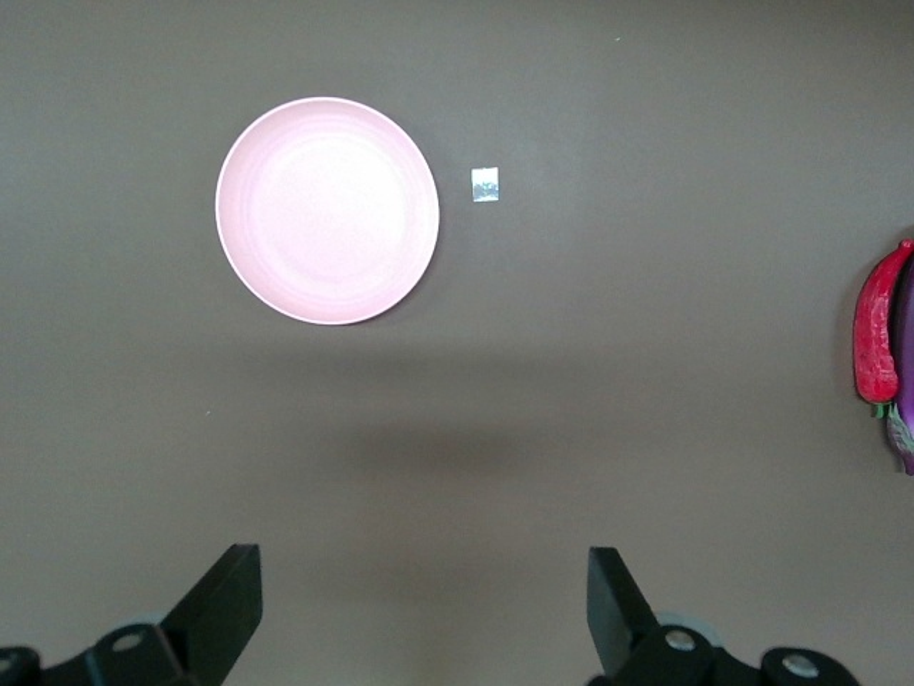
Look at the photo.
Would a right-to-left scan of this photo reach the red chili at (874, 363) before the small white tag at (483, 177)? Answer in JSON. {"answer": "yes"}
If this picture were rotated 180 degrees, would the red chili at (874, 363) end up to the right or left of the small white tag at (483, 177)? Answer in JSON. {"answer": "left"}
